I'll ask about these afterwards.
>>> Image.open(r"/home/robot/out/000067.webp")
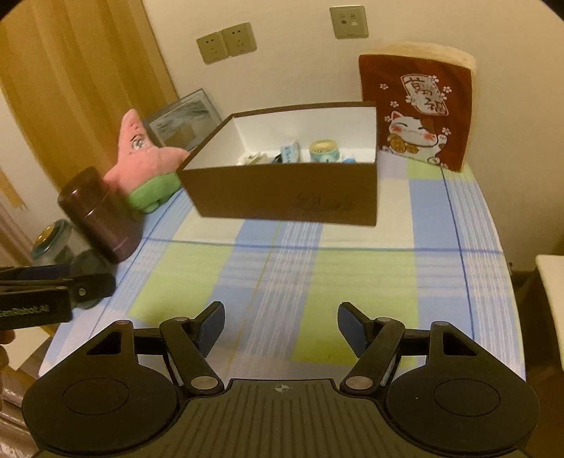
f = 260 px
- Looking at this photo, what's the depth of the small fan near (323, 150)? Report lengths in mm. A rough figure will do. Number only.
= 517
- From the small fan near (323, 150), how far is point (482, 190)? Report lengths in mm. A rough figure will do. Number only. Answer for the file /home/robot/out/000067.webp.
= 610
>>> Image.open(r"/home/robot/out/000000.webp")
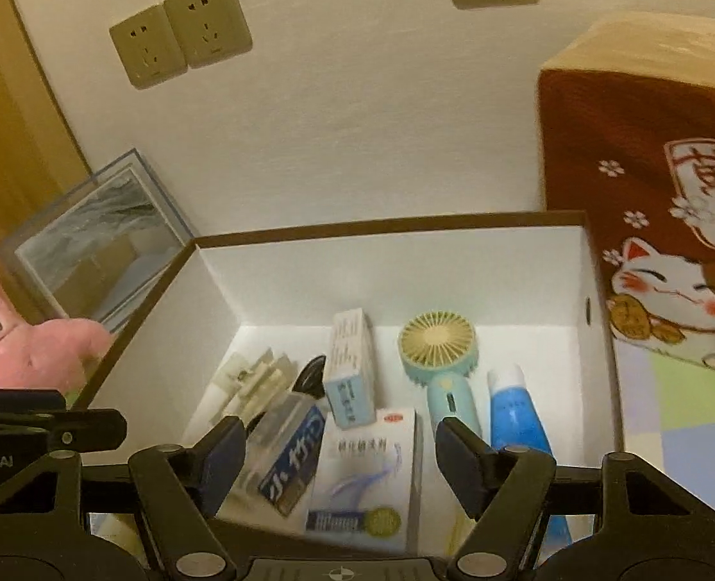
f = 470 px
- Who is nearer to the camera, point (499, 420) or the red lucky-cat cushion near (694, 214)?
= red lucky-cat cushion near (694, 214)
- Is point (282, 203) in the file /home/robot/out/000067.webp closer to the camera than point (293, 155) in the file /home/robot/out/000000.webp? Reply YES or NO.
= YES
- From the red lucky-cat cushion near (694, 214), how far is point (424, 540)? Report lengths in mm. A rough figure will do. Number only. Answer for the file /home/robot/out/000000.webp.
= 279
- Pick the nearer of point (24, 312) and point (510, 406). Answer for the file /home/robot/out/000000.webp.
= point (510, 406)
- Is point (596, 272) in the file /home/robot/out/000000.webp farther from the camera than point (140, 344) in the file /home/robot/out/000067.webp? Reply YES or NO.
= YES
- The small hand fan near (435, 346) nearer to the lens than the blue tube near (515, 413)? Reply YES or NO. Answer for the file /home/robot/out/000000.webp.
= NO
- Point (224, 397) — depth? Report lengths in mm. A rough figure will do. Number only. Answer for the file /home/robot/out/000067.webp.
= 52
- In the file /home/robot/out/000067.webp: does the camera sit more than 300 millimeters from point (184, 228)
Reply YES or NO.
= YES
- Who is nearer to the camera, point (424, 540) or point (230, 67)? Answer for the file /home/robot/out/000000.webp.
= point (424, 540)
